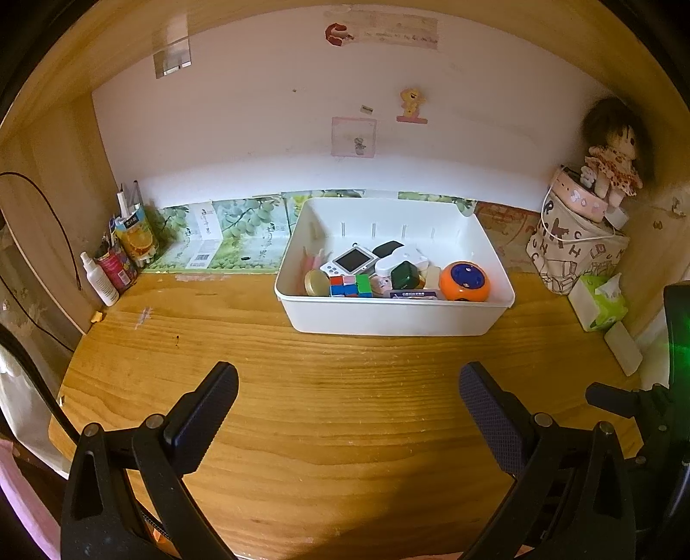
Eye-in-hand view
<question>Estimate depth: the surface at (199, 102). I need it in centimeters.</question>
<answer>Roughly 31.8 cm.</answer>
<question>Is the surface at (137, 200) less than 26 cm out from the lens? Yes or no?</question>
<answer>no</answer>
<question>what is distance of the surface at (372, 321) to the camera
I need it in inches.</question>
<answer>13.1 in.</answer>
